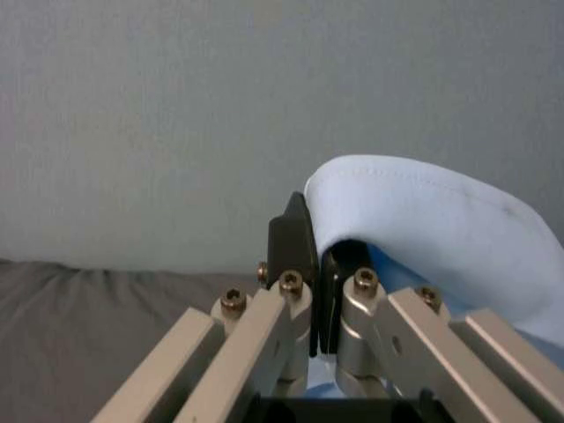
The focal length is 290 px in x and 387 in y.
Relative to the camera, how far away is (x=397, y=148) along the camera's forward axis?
35.0cm

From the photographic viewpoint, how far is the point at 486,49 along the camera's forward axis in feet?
0.962

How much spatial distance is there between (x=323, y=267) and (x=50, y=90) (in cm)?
40.3

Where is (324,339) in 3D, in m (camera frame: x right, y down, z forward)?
(0.017, 0.035, 0.105)

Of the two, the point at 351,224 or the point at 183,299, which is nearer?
the point at 351,224

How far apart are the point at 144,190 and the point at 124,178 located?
0.028m

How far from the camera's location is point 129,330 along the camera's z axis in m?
0.392

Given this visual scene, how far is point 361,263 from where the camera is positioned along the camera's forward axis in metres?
0.106

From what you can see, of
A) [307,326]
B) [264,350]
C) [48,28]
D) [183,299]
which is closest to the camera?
[264,350]

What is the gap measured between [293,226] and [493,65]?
310mm

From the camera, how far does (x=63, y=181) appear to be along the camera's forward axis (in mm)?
410

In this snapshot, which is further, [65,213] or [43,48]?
[65,213]

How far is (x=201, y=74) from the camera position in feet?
1.067

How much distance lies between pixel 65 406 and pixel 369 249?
1.249 ft

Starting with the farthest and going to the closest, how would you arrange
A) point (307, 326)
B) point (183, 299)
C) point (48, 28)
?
1. point (183, 299)
2. point (48, 28)
3. point (307, 326)

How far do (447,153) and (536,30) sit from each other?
11.6cm

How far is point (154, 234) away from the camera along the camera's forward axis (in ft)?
1.477

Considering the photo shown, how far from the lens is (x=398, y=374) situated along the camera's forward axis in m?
0.077

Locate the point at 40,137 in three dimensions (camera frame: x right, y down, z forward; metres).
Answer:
(-0.319, -0.076, 0.377)

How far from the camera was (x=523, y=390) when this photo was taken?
61mm

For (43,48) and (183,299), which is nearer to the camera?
(43,48)

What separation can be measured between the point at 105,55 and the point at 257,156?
19.4 cm

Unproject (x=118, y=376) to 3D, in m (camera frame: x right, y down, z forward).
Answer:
(-0.196, 0.148, 0.344)
